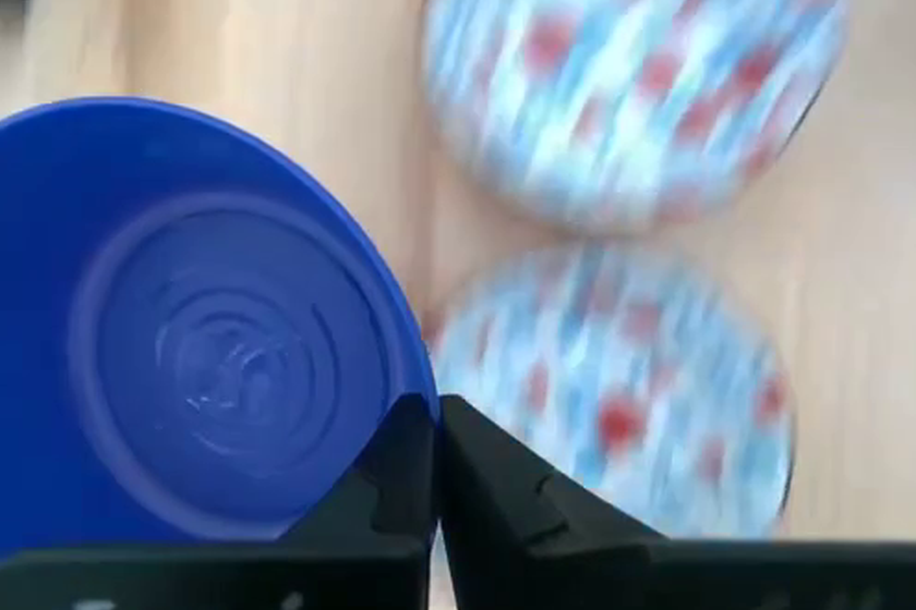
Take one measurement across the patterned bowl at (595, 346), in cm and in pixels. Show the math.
Actual span ≈ 13.6 cm
Opposite edges: (487, 279), (787, 478)
Span in pixels = sqrt((787 - 487)^2 + (478 - 279)^2) = 360 px
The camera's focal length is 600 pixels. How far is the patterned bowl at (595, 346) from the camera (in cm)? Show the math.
Depth = focal length * actual span / span in pixels = 600 * 13.6 / 360 = 22.7 cm
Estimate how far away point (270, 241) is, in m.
0.133
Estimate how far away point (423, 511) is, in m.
0.065
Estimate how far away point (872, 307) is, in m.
0.220
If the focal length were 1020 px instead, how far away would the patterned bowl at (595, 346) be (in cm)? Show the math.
Depth = focal length * actual span / span in pixels = 1020 * 13.6 / 360 = 38.5 cm
